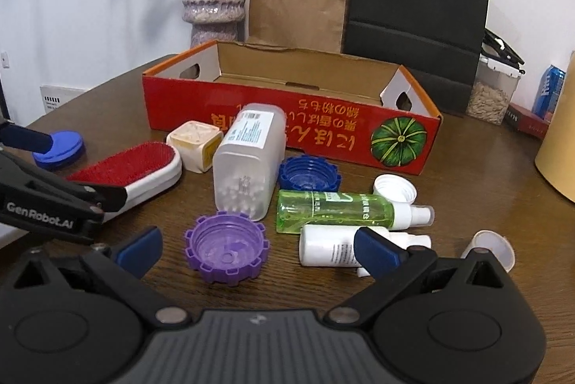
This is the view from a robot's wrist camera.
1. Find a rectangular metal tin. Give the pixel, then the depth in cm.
Not in view.
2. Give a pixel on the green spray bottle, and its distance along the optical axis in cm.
(338, 210), 20.0 centimeters
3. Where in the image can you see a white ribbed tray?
Not visible.
